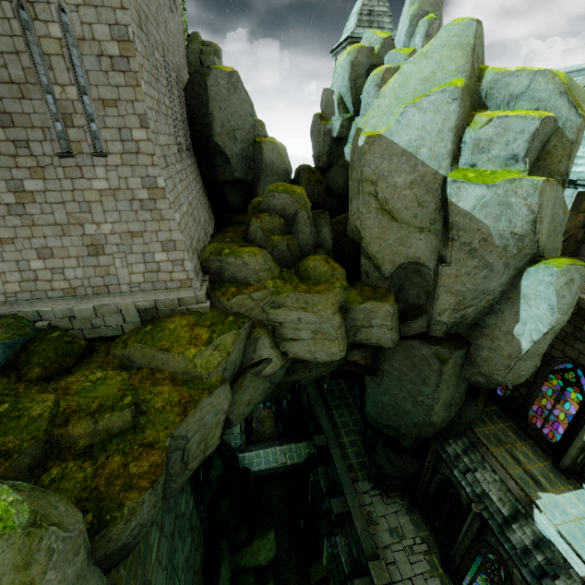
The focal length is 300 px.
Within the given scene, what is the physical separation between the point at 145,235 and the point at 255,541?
2311 centimetres

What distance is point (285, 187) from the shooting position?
48.0ft

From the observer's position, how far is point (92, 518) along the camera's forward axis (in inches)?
224

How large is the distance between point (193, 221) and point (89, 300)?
526 centimetres

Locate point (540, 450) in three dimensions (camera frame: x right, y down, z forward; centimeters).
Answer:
(1182, 755, 1414)

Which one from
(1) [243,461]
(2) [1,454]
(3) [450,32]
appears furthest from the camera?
(1) [243,461]

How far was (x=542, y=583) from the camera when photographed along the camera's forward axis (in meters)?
11.0

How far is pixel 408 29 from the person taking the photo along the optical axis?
60.6ft

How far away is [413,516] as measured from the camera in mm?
18319

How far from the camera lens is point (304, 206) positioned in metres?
14.4

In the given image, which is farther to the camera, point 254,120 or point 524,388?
point 254,120

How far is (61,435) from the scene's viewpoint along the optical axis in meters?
7.21

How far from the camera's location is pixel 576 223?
14.5 m

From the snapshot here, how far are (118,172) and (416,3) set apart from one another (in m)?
21.2

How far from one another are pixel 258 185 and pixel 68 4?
12.8 metres

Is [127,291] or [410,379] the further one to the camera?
[410,379]

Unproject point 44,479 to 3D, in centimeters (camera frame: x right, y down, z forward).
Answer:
(-544, 410, 648)

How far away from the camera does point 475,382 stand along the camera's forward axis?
12.8 m

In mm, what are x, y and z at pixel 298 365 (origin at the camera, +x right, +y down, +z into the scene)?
(253, 3247, 13089)

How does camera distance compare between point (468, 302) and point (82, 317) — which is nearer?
point (82, 317)

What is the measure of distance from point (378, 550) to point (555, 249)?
17829 mm

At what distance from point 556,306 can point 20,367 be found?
16671 mm

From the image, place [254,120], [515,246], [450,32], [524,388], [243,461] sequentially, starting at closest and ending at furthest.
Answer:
[515,246] → [450,32] → [524,388] → [254,120] → [243,461]
